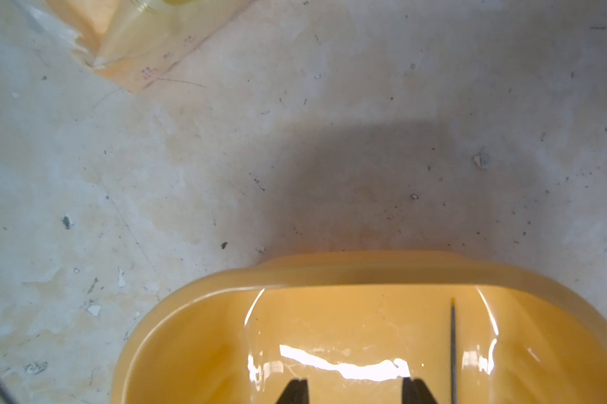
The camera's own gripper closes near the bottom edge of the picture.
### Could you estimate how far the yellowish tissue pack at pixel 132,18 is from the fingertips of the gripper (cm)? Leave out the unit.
14.2

